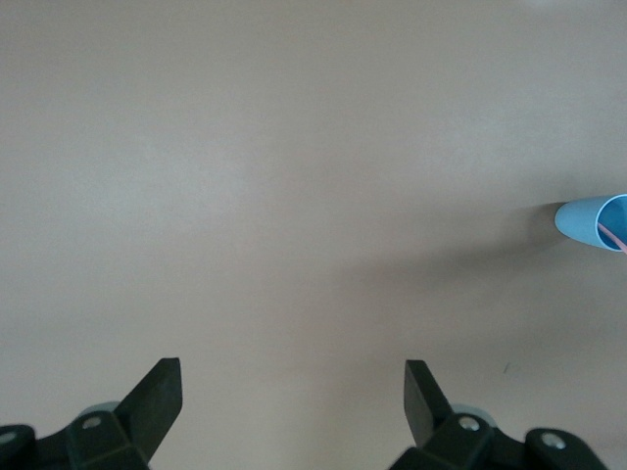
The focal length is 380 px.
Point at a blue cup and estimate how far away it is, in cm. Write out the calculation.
Pixel: (590, 222)
Opposite edges: (590, 198), (590, 245)
Apparent span = 245 - 198 = 47 px
Actual span ≈ 6.9 cm
Depth = focal length × actual span / apparent span = 380 × 6.9 / 47 = 55.8 cm
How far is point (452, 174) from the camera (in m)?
0.60
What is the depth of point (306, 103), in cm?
58.0
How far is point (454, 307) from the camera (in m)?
0.62
